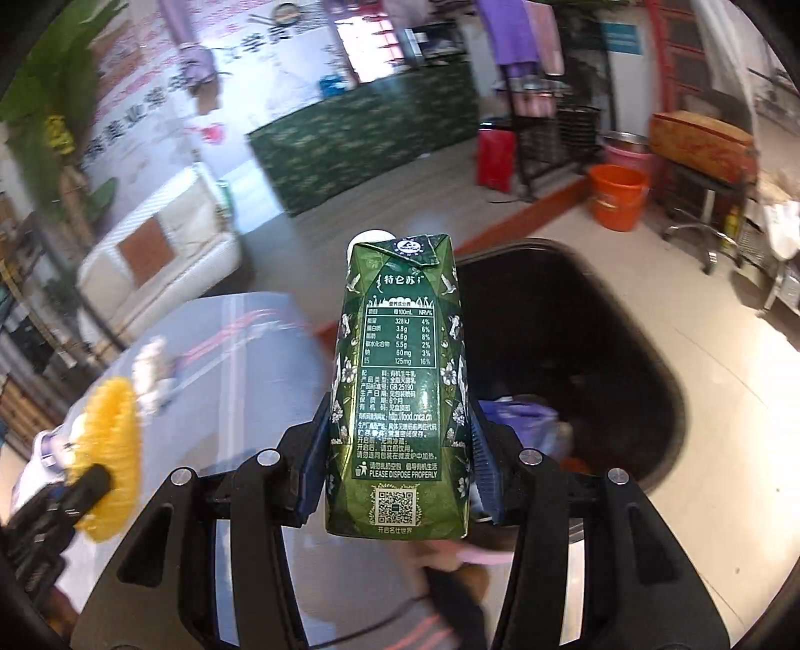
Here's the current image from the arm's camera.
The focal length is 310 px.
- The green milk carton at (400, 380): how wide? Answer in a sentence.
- The breadth of the green milk carton at (400, 380) is about 4.4 cm.
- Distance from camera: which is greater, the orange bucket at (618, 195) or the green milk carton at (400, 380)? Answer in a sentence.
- Between the orange bucket at (618, 195) and the green milk carton at (400, 380), the object deeper in the scene is the orange bucket.
